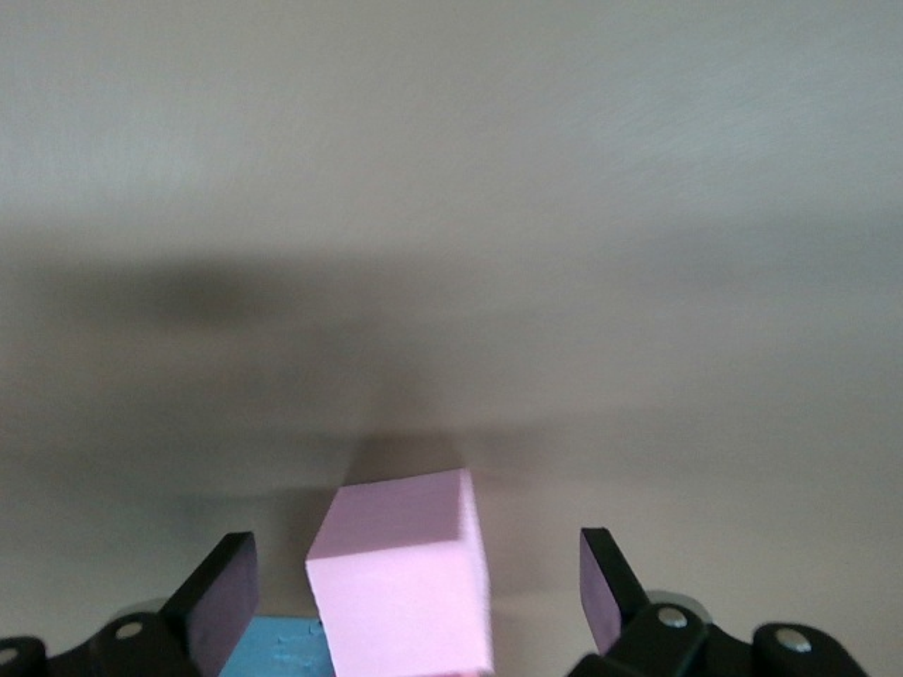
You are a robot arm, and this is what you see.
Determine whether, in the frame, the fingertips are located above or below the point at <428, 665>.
Above.
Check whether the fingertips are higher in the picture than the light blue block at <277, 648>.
Yes.
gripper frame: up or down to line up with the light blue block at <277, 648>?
Down.
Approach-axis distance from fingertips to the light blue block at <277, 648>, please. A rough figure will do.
About 10 cm.
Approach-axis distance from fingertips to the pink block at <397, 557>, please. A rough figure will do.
About 3 cm.
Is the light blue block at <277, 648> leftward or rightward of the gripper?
Left.
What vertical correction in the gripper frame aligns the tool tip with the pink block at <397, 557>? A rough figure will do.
Down by 2 cm.
